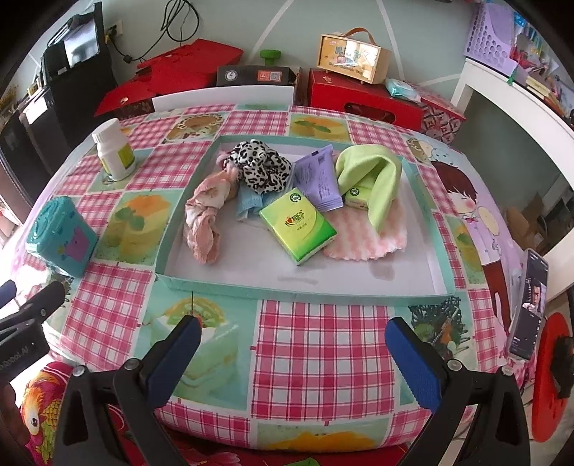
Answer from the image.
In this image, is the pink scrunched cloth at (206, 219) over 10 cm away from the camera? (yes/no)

Yes

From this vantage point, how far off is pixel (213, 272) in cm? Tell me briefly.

Looks like 20.7 cm.

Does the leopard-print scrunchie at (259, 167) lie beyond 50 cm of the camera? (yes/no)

No

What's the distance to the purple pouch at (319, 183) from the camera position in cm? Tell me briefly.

Estimated at 23.0 cm.

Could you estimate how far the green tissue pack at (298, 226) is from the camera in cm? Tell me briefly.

Approximately 20.5 cm.

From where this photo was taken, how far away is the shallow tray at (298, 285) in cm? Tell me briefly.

Looks like 20.6 cm.

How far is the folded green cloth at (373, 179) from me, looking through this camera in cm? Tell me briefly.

Somewhere near 22.1 cm.

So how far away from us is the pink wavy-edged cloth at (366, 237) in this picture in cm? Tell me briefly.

Maybe 23.2 cm.

